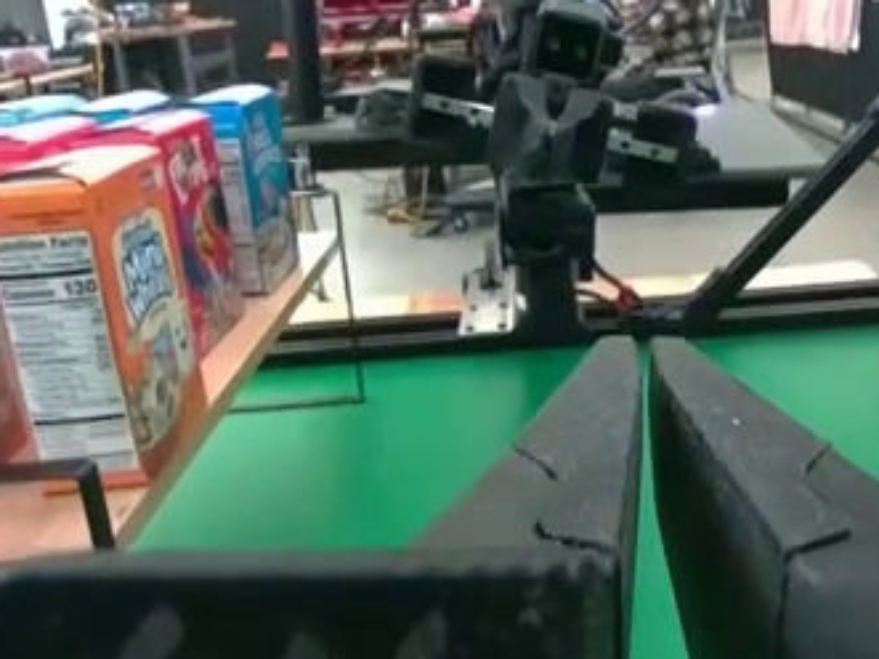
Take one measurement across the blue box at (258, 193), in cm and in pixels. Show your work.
Physical size: about 12.6 cm
Endpoints: (232, 86), (280, 279)
Apparent size = sqrt((280 - 232)^2 + (279 - 86)^2) = 199 px
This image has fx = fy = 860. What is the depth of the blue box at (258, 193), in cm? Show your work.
Distance = focal length * physical size / apparent size = 860 * 12.6 / 199 = 54.5 cm
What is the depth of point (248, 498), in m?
0.582
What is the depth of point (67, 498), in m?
0.328
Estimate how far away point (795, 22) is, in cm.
587.3
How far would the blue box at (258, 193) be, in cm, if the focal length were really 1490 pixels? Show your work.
Distance = focal length * physical size / apparent size = 1490 * 12.6 / 199 = 94.3 cm
